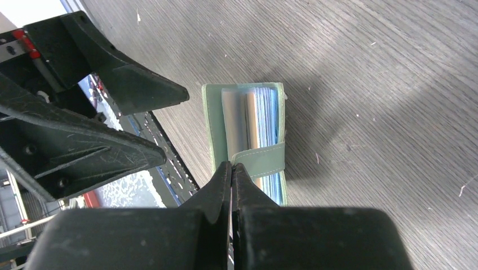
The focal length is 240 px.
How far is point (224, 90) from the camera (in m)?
0.190
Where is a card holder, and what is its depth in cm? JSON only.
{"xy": [262, 160], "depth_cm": 16.6}
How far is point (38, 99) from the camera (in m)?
0.141
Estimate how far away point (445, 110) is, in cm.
14.8
